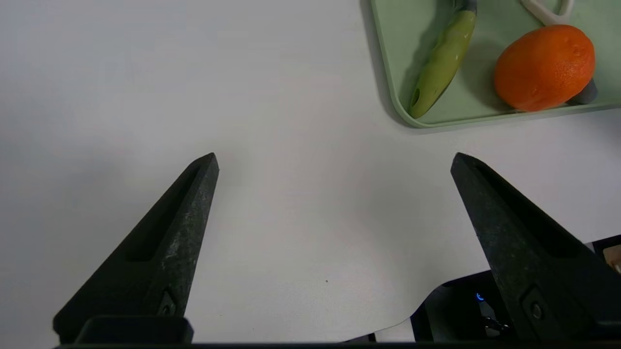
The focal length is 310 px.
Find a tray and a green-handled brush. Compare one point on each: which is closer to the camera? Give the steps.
Tray: pixel (410, 21), depth ≈ 31.4 cm
Green-handled brush: pixel (440, 68), depth ≈ 28.2 cm
Depths: 28.2 < 31.4
Closer: green-handled brush
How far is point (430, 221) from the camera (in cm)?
29.1
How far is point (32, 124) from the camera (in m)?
0.232
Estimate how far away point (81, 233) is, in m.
0.230
